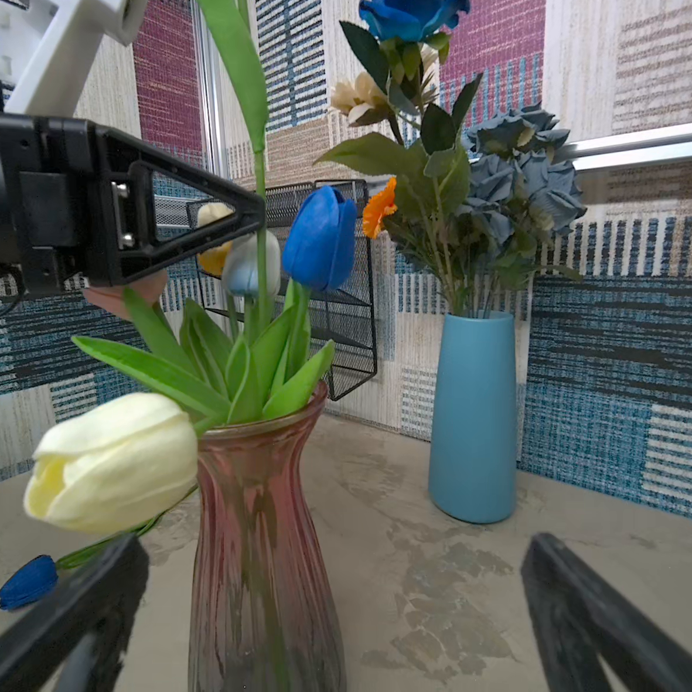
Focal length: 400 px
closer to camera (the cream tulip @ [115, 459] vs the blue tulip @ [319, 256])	The cream tulip
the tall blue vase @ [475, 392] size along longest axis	21.0 cm
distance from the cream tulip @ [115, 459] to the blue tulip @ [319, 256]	10.9 cm
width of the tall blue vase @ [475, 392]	8.6 cm
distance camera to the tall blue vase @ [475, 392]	41.5 cm
